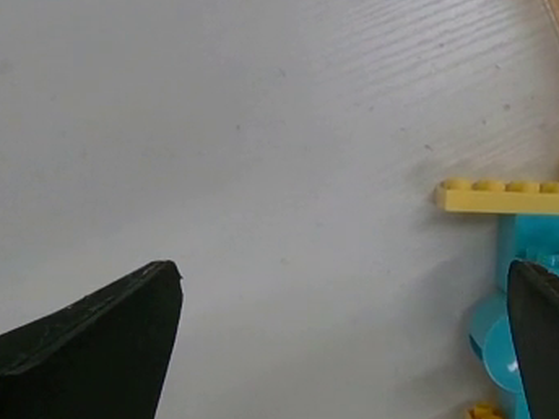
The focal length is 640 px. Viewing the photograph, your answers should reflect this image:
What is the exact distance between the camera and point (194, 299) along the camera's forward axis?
1.052 ft

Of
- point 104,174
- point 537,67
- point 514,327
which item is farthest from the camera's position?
point 104,174

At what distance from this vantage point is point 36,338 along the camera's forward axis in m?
0.10

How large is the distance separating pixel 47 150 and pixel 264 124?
10.5 cm

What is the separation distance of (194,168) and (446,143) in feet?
0.40

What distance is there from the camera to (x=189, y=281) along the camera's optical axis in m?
0.32

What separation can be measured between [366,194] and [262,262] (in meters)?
0.06

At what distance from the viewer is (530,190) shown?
10.81 inches

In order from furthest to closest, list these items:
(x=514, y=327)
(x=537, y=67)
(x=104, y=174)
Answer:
(x=104, y=174) > (x=537, y=67) > (x=514, y=327)

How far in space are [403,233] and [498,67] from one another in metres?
0.09

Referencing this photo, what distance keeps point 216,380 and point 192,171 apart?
104 millimetres

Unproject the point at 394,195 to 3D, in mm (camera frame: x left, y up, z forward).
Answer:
(-56, 7, 308)

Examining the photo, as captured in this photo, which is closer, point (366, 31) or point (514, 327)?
point (514, 327)

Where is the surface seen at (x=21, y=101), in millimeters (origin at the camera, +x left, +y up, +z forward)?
(123, 52, 323)

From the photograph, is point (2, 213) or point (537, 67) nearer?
point (537, 67)

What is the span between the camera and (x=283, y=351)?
31.8cm

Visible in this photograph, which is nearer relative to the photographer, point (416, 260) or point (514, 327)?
point (514, 327)

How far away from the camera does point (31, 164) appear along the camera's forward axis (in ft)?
1.06

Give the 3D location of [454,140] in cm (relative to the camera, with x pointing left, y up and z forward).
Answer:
(-8.5, 3.4, 30.3)

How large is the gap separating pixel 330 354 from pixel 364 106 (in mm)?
124

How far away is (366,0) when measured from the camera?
30.3cm

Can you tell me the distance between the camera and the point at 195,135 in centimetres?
31.5

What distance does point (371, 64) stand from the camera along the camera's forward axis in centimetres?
30.5
